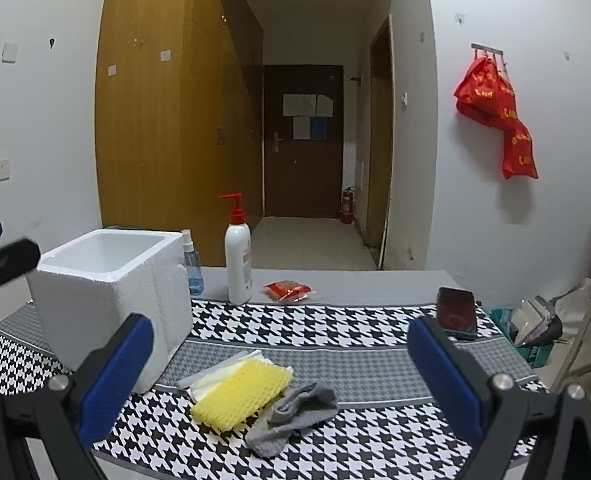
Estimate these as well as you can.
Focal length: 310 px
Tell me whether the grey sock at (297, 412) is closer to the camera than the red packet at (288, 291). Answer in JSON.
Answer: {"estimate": true}
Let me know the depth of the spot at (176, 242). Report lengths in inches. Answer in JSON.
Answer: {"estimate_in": 15.9}
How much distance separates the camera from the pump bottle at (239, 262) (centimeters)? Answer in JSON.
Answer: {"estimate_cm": 52.4}
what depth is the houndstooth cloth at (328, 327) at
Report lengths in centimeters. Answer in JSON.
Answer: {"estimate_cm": 48.3}
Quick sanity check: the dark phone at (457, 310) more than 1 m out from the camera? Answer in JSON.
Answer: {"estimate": false}
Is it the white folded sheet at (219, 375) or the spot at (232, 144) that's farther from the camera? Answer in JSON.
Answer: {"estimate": "spot at (232, 144)"}
